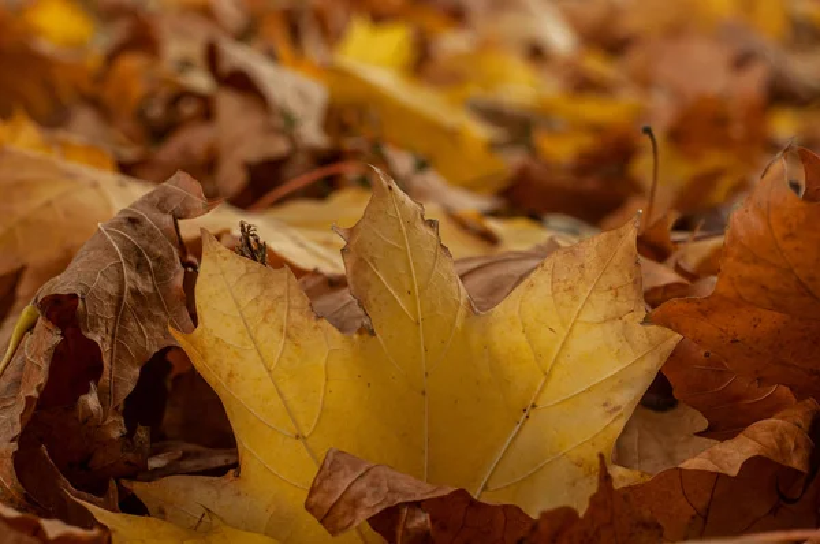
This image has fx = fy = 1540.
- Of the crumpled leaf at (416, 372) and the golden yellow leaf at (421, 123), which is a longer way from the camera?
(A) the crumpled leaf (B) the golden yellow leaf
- (B) the golden yellow leaf
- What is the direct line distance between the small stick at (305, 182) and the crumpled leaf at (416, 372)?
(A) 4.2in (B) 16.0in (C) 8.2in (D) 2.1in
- (C) 8.2in
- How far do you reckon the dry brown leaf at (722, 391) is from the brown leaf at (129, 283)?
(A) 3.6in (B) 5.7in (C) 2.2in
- (B) 5.7in
